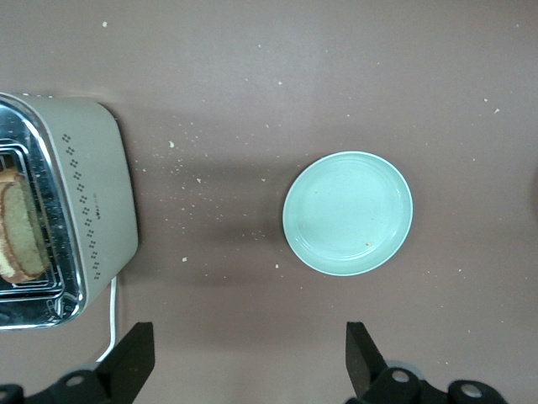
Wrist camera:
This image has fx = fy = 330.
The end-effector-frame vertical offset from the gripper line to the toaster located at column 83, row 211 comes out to 3.9cm up.
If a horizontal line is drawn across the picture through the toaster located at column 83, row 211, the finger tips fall below it.
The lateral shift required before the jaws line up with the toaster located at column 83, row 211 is 19.4cm to the left.
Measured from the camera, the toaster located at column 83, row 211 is 35.1cm away.
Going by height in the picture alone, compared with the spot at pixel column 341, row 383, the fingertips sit higher.
